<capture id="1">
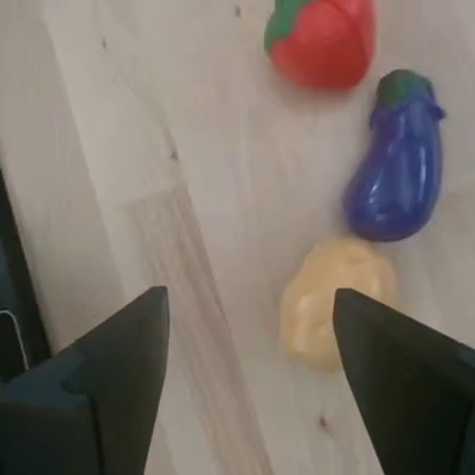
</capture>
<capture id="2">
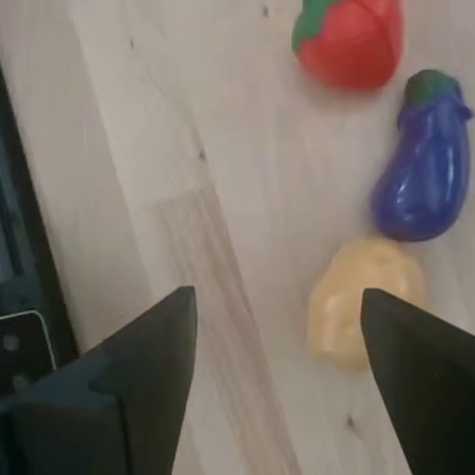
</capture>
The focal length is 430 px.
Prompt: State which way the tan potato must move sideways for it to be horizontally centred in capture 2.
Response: left

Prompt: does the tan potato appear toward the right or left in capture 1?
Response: right

